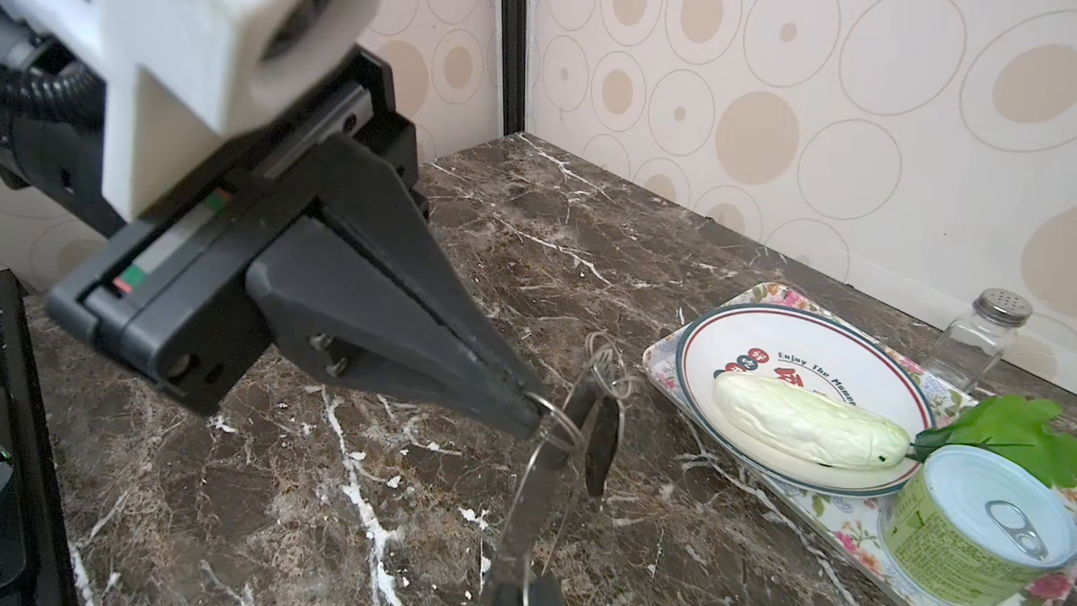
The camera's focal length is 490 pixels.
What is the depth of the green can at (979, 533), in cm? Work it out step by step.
Actual size ≈ 9.2 cm
Opposite edges: (930, 593), (1029, 474)
Size in the image = √((1029 − 930)² + (593 − 474)²) = 155 px
Depth = focal length × actual size / size in the image = 490 × 9.2 / 155 = 29.1 cm
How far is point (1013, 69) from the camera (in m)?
0.425
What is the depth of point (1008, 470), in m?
0.307
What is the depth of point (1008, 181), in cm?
45.6
